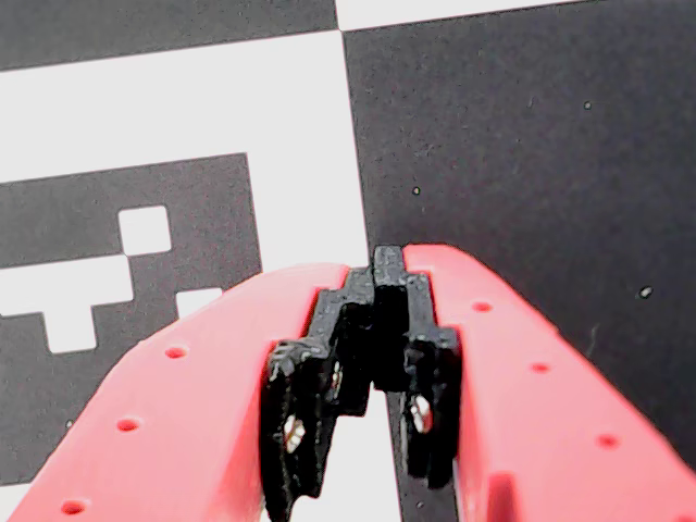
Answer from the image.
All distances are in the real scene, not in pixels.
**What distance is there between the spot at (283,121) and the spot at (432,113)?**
about 1.7 centimetres

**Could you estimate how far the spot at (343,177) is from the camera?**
about 8.1 centimetres

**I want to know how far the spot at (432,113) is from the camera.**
about 8.1 centimetres

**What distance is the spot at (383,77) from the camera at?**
about 8.0 centimetres

